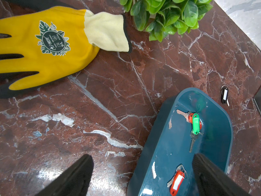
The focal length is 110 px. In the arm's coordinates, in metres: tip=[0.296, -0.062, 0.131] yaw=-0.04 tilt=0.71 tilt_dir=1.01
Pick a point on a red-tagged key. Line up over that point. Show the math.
Red-tagged key: pixel (176, 181)
Going straight down, the gripper lands at: (117, 134)
Error right in the picture ≈ 0.129 m
Error up in the picture ≈ -0.101 m
Picture right, in the arm's axes = (cos(yaw), sin(yaw)) = (cos(-0.04), sin(-0.04)) = (0.999, -0.040)
Picture up, in the arm's axes = (-sin(yaw), cos(yaw)) = (0.040, 0.999)
Move = error right × picture right + error up × picture up = 0.129 × (0.999, -0.040) + (-0.101) × (0.040, 0.999) = (0.125, -0.106) m
Goal = tip + move = (0.296, -0.062) + (0.125, -0.106) = (0.421, -0.168) m
Length of the move = √(0.125² + (-0.106)²) = 0.164 m
Lined up before the move (within 0.02 m)? 0.164 ≥ 0.02, so no
